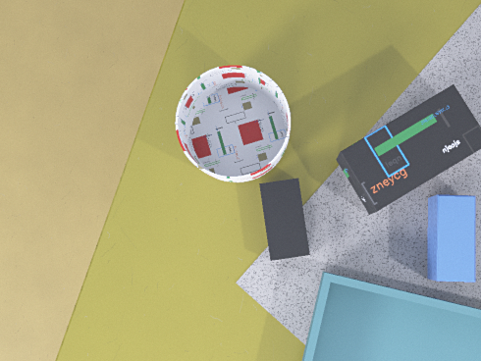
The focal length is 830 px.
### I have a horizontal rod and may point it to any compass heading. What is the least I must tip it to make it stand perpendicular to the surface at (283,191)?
90 deg

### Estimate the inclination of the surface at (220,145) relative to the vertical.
90 deg

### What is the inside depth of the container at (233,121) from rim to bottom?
70 mm

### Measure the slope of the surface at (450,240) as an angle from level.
0 deg

